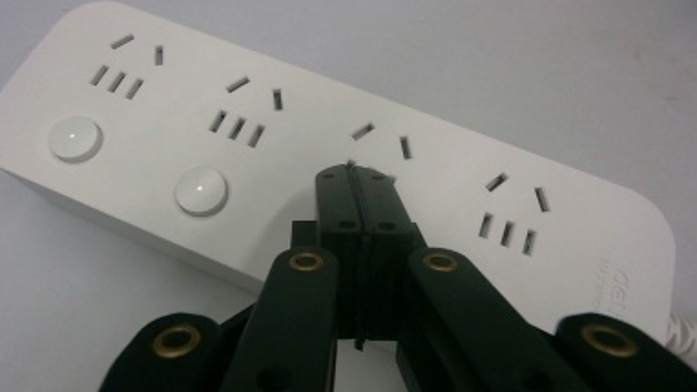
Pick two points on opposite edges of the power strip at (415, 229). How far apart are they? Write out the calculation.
Real span: about 20.3 cm
Edges: (9, 83), (667, 320)
Apparent span = sqrt((667 - 9)^2 + (320 - 83)^2) = 699 px
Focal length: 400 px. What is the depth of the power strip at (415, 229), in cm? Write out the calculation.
Depth = focal length * real span / apparent span = 400 * 20.3 / 699 = 11.6 cm
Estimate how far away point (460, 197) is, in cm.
11.5
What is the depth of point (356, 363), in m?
0.128
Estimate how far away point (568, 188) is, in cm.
11.7
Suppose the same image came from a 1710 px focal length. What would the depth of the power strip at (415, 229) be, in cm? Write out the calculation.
Depth = focal length * real span / apparent span = 1710 * 20.3 / 699 = 49.7 cm
